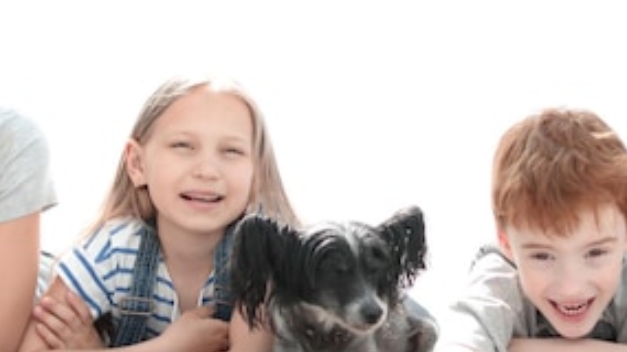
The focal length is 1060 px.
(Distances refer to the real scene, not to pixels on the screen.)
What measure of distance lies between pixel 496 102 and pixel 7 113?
252cm

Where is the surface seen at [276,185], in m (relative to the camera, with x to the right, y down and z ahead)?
(-0.09, 0.02, 2.66)

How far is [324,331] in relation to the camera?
216cm

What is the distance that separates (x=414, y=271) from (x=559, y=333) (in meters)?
0.34

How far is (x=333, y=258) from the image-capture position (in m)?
2.08

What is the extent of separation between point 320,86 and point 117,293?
6.77ft

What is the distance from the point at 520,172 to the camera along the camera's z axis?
6.65 feet

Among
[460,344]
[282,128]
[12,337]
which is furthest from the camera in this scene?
[282,128]

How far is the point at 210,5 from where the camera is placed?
4.37 meters

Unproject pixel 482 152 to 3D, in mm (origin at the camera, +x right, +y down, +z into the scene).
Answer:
(724, -99, 4470)

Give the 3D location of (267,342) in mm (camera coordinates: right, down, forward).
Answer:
(-96, 353, 2259)

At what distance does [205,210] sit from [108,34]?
6.56 ft

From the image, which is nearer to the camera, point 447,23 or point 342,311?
point 342,311

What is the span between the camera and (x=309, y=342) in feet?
7.14

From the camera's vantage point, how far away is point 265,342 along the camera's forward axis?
2.26m

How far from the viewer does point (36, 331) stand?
239 centimetres

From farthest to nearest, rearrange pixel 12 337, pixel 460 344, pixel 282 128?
pixel 282 128
pixel 12 337
pixel 460 344

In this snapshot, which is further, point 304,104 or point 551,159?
point 304,104

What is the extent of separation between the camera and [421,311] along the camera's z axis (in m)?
2.85

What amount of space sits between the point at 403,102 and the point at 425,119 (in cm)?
12

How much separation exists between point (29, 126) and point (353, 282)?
88 cm

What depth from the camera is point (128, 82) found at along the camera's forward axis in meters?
4.28
